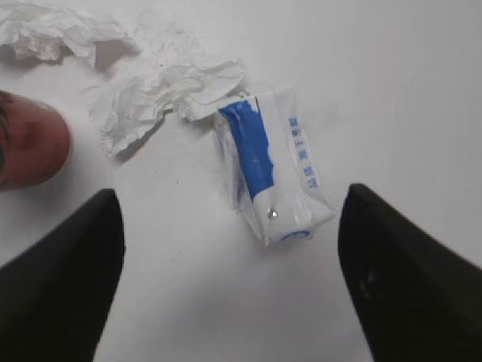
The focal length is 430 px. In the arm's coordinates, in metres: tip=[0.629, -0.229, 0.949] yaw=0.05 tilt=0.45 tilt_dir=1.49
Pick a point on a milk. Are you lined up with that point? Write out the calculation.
Milk: at (268, 167)
Where the gripper would land: (214, 176)
Error right in the image ≈ 0.020 m
Error up in the image ≈ 0.012 m
Image right, in the arm's axes = (cos(yaw), sin(yaw)) = (cos(0.05), sin(0.05)) = (0.999, 0.050)
Image up, in the arm's axes = (-sin(yaw), cos(yaw)) = (-0.050, 0.999)
Move = error right × image right + error up × image up = 0.020 × (0.999, 0.050) + 0.012 × (-0.050, 0.999) = (0.019, 0.013) m
Goal = tip + move = (0.629, -0.229) + (0.019, 0.013) = (0.648, -0.216) m
Distance to move = √(0.019² + 0.013²) = 0.023 m
Lined up (within 0.02 m)? 0.023 ≥ 0.02, so no
